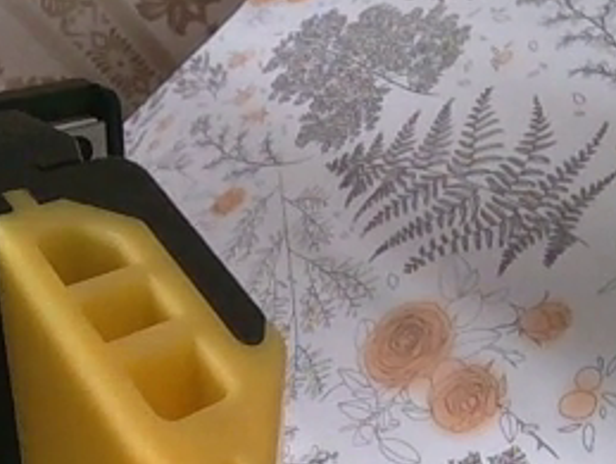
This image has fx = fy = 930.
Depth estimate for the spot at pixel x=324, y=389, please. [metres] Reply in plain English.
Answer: Roughly 0.379 m from the viewpoint.
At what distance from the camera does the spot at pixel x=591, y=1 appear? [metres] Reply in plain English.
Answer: It's about 0.443 m away.
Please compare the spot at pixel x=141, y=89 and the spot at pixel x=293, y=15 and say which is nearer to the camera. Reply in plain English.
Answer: The spot at pixel x=293, y=15 is closer to the camera.
